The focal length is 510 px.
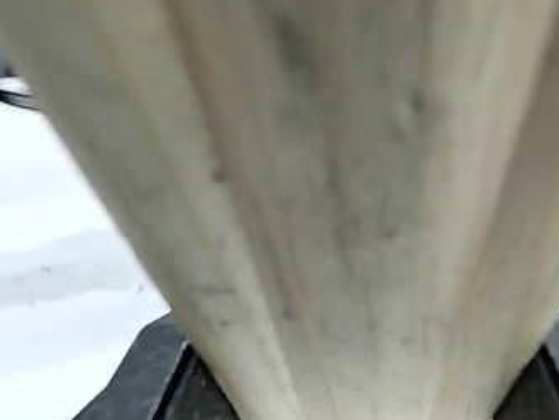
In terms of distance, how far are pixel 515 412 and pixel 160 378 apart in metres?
0.048

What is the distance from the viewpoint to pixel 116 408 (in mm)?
63

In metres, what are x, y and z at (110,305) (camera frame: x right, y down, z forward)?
(-0.082, 0.048, 0.271)

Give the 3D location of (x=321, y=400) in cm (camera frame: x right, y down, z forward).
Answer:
(0.5, 2.6, 6.8)

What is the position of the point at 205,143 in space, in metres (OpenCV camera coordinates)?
(-0.006, -0.006, 0.047)

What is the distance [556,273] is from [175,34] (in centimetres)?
4.2

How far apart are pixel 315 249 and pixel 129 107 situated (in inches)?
0.80

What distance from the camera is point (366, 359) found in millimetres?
60

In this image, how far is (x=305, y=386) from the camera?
0.066 m

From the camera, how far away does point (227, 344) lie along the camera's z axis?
63 millimetres

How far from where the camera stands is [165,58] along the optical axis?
43 millimetres

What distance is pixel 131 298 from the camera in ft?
0.895

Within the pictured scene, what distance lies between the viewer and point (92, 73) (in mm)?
45

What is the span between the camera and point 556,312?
0.183 feet

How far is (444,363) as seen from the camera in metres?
0.060
